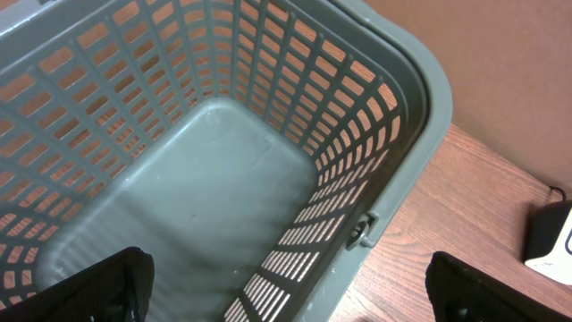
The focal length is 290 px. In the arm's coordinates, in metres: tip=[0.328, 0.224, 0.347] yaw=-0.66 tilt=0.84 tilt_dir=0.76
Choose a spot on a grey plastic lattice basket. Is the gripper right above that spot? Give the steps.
Grey plastic lattice basket: pixel (416, 62)
Where the gripper would land: (244, 270)
Error right in the image ≈ 0.117 m
Error up in the image ≈ 0.156 m
Image right, in the arm's axes = (cos(yaw), sin(yaw)) = (cos(-0.66), sin(-0.66)) = (0.790, -0.613)
Image up, in the arm's axes = (-sin(yaw), cos(yaw)) = (0.613, 0.790)
Move = error right × image right + error up × image up = 0.117 × (0.790, -0.613) + 0.156 × (0.613, 0.790) = (0.188, 0.052) m
Goal = tip + move = (0.328, 0.224) + (0.188, 0.052) = (0.516, 0.276) m
Length of the move = √(0.188² + 0.052²) = 0.195 m
Lined up (within 0.02 m)? 0.195 ≥ 0.02, so no
